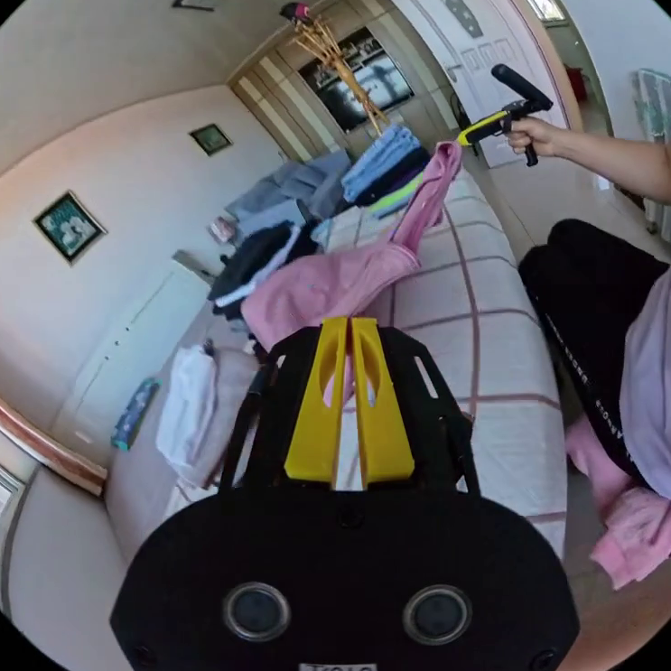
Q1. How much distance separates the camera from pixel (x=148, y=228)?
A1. 193.3cm

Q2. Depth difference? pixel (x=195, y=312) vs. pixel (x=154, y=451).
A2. 118.0cm

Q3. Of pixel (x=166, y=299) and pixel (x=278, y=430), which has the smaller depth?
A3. pixel (x=278, y=430)

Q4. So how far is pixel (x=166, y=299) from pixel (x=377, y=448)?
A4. 262.5cm

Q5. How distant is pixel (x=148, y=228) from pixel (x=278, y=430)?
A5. 279.2cm

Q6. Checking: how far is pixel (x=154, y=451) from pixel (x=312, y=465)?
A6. 156.6cm

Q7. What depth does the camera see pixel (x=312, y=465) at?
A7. 6.5cm

